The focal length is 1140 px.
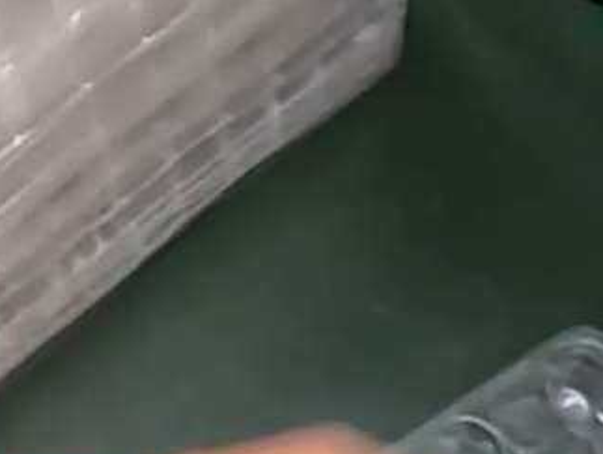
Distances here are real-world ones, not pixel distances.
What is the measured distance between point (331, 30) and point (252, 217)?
8.0 cm

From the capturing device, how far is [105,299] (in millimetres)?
427

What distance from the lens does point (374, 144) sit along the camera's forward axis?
1.551 feet

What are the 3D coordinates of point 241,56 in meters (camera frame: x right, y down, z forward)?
(-0.021, -0.060, 0.402)

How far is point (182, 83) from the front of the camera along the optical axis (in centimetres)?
38.5

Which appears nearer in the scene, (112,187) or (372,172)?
(112,187)

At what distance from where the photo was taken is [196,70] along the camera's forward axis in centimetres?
38.6

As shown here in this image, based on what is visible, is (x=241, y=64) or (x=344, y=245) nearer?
(x=241, y=64)

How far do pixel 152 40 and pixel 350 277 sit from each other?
13.4 cm

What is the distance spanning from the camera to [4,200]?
1.155 feet

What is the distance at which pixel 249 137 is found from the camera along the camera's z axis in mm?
433

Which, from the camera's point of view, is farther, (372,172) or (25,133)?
(372,172)

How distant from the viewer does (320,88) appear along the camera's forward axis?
449 mm

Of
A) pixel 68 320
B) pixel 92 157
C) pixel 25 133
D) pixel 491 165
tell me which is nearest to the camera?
pixel 25 133

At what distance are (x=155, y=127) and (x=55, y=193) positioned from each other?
0.141ft

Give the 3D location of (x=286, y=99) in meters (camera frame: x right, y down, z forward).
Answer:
(-0.006, -0.048, 0.436)

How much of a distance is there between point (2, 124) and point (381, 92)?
0.194 metres

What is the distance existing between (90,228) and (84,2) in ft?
0.318

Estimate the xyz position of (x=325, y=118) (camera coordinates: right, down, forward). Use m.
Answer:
(0.010, -0.044, 0.467)

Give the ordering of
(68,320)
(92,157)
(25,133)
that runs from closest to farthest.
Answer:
(25,133)
(92,157)
(68,320)

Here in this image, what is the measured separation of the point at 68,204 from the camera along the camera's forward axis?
38.2 centimetres

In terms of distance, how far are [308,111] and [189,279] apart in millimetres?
81

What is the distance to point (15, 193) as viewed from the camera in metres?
0.354
